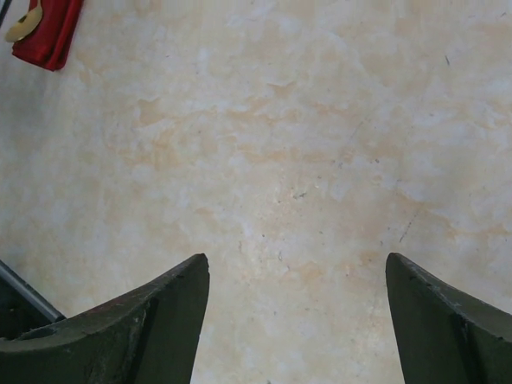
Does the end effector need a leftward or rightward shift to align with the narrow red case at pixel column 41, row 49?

left

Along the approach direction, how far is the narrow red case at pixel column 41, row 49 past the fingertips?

0.326 m

